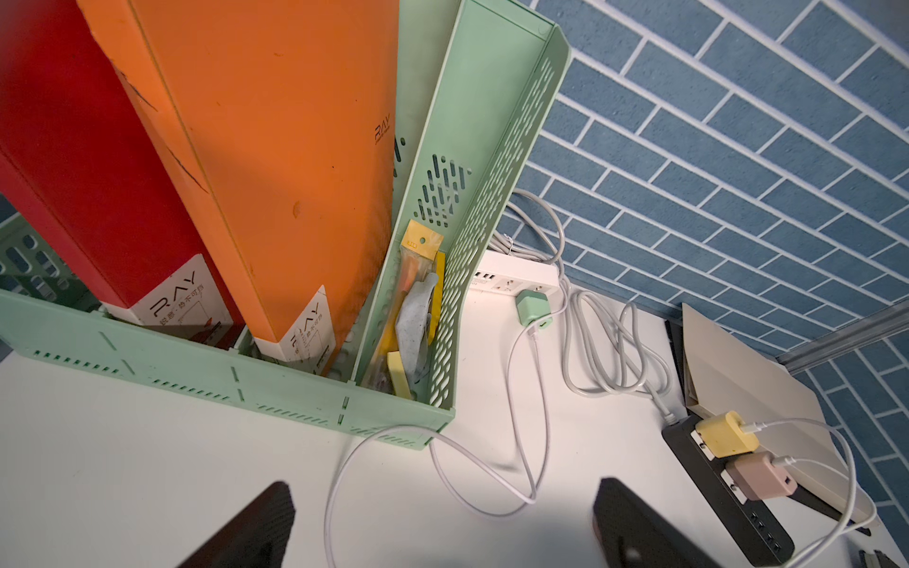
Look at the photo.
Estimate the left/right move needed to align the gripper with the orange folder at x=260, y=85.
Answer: 8.7 cm to the left
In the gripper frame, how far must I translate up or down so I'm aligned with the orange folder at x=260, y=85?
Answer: 10.6 cm up
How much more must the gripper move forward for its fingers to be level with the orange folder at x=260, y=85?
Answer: Approximately 11.6 cm
